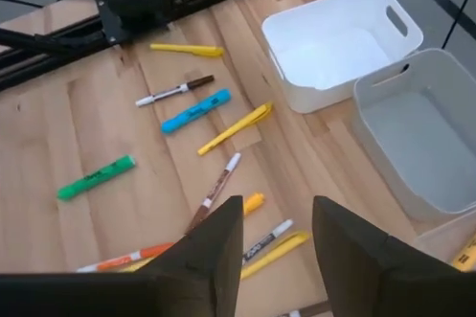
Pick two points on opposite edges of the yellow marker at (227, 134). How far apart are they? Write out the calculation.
Physical span ≈ 13.3 cm
Edges: (199, 154), (271, 105)
Span in the image = sqrt((271 - 199)^2 + (154 - 105)^2) = 87 px
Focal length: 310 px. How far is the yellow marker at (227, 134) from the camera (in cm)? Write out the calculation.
Distance = focal length * physical span / span in the image = 310 * 13.3 / 87 = 47.4 cm
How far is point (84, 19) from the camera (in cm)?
59.1
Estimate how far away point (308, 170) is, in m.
0.437
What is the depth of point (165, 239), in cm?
41.9
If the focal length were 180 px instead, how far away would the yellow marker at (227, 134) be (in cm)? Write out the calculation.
Distance = focal length * physical span / span in the image = 180 * 13.3 / 87 = 27.5 cm
